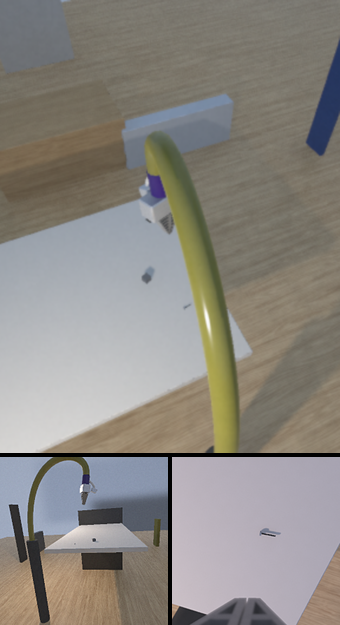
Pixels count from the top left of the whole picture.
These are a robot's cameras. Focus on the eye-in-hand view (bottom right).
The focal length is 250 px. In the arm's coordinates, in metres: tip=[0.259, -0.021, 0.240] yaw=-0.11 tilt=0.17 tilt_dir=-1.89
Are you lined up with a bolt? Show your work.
Bolt: at (266, 534)
Spot straight below the gripper: (275, 478)
Offset right in the picture ≈ -0.014 m
Offset up in the picture ≈ -0.078 m
Picture right, in the arm's axes = (cos(yaw), sin(yaw)) = (cos(-0.11), sin(-0.11)) = (0.994, -0.110)
Picture up, in the arm's axes = (-sin(yaw), cos(yaw)) = (0.110, 0.994)
Move = offset right * picture right + offset up * picture up = -0.014 * (0.994, -0.110) + (-0.078) * (0.110, 0.994) = (-0.022, -0.076) m
Goal = tip + move = (0.259, -0.021) + (-0.022, -0.076) = (0.237, -0.097) m
Distance to move = sqrt((-0.022)^2 + (-0.076)^2) = 0.079 m
Lined up (within 0.02 m)? 0.079 >= 0.02, so no
